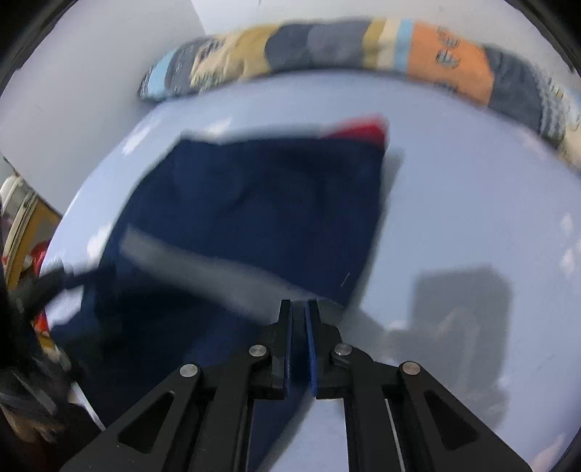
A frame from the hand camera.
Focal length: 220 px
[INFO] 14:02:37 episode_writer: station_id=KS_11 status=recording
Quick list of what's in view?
A dark piece of fabric on a pale surface, a multicoloured patchwork strip along the far side, and black gripper fingers at the bottom.
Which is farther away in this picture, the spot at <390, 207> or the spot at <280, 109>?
spot at <280, 109>
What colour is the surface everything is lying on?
The surface is a pale bluish grey.
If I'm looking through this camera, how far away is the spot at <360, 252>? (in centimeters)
16.3
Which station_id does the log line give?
KS_11
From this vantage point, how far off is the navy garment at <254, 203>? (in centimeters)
17.9
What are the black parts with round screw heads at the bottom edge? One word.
Gripper
